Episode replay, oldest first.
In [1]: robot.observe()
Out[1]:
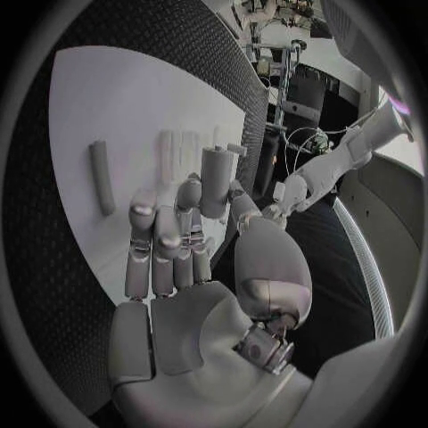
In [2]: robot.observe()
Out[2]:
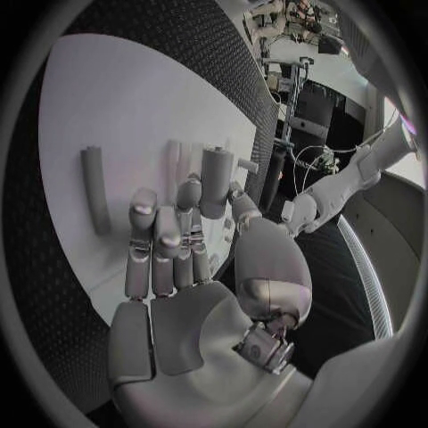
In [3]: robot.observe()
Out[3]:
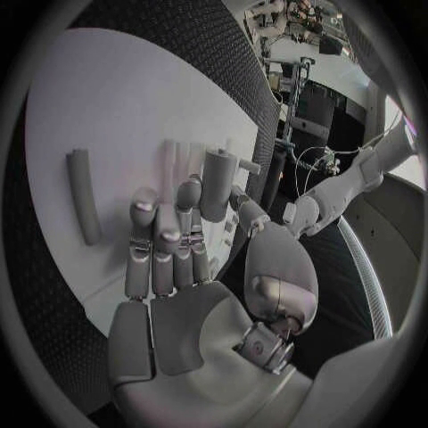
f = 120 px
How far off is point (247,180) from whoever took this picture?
33.5 cm

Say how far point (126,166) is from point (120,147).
1.3 cm

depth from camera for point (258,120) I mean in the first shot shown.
41.3 cm

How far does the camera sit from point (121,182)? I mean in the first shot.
9.7 cm

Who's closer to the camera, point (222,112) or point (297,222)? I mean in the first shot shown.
point (222,112)

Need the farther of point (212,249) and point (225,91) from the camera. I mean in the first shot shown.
point (212,249)

